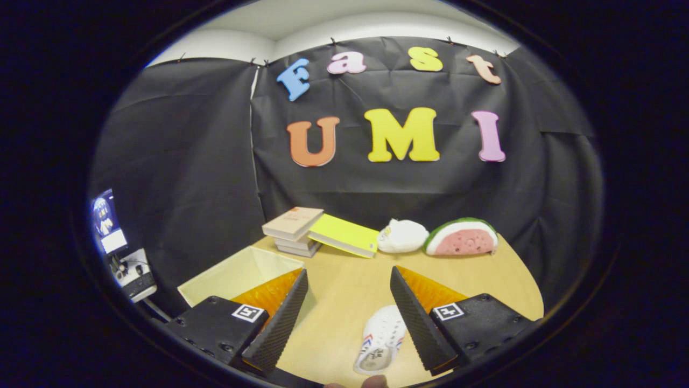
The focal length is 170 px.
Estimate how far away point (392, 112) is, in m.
0.76
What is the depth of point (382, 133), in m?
0.81
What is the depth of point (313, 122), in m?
0.89
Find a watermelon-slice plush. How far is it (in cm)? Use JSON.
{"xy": [463, 237], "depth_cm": 49.8}
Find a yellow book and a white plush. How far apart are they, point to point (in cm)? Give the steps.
Yellow book: at (336, 232), depth ≈ 64.0 cm
White plush: at (402, 237), depth ≈ 58.9 cm
Offset across the image ≈ 24.3 cm
Depth offset = 64.0 - 58.9 = 5.1 cm
Straight-line distance = √(offset across the image² + depth offset²) = √(24.3² + 5.1²) = 24.8 cm
